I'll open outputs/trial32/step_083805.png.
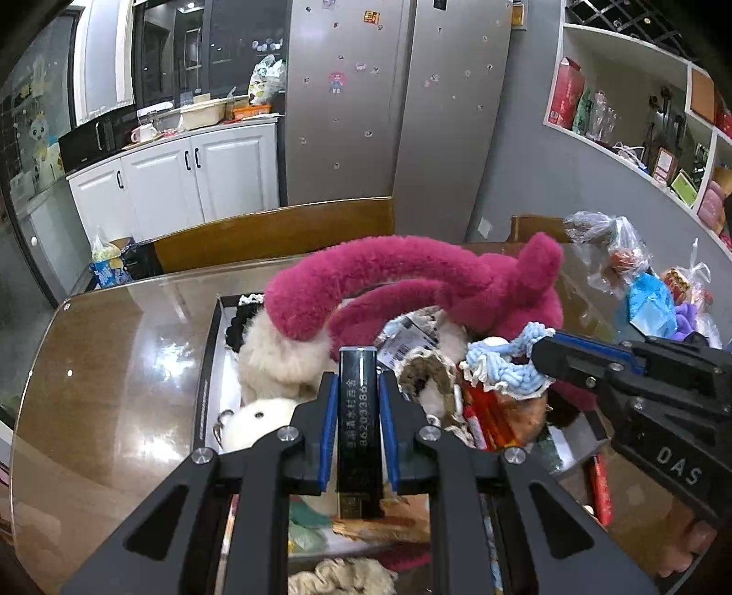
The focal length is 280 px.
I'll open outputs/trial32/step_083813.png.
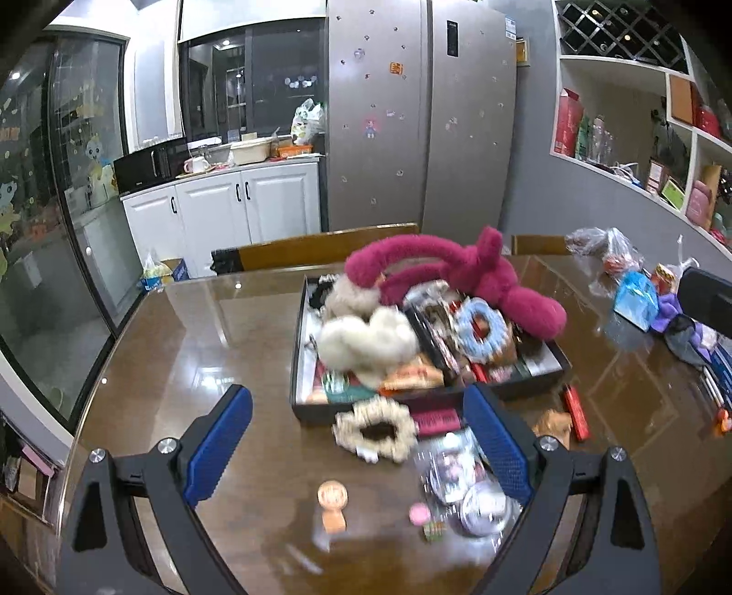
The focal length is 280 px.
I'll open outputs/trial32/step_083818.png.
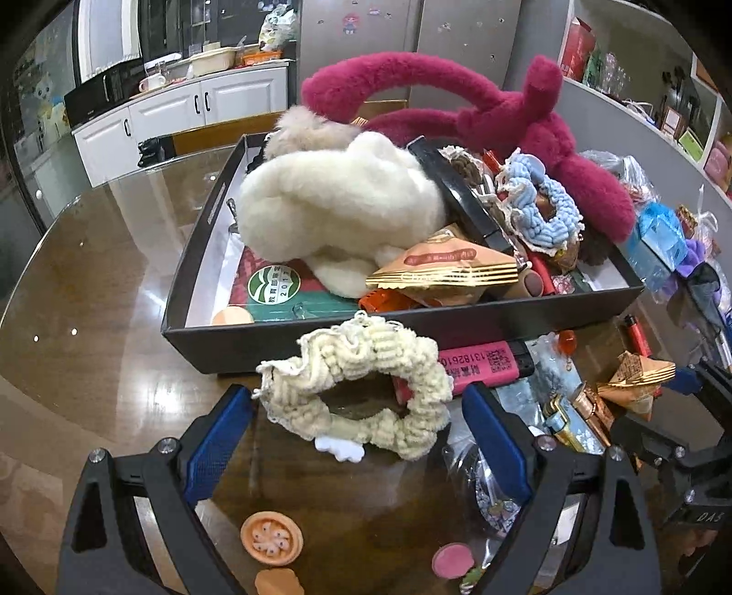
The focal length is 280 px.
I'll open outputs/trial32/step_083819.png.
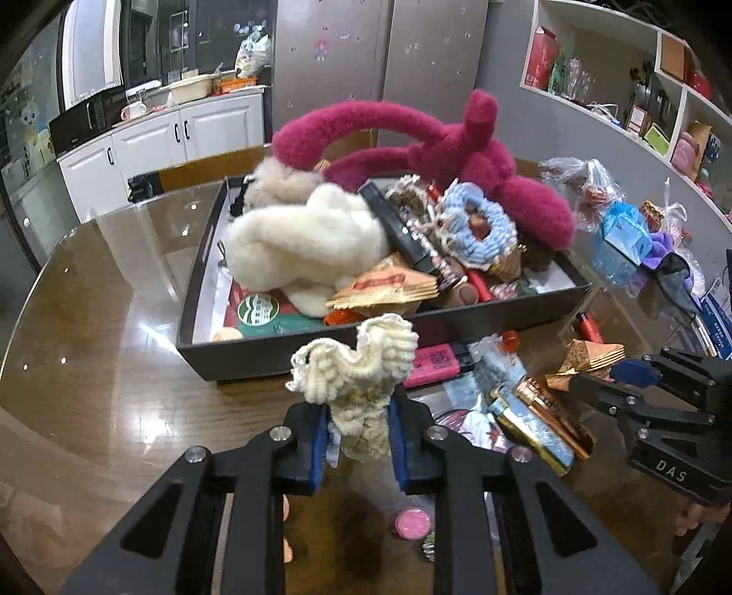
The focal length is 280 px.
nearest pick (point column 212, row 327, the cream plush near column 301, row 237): The cream plush near column 301, row 237.
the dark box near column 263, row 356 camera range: 14.1 cm.
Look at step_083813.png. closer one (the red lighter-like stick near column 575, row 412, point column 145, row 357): The red lighter-like stick near column 575, row 412.
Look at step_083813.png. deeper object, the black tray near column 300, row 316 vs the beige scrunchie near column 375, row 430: The black tray.
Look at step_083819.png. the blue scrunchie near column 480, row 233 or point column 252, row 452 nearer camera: Point column 252, row 452.
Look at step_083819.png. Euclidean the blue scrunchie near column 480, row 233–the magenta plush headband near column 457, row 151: 7.4 cm.
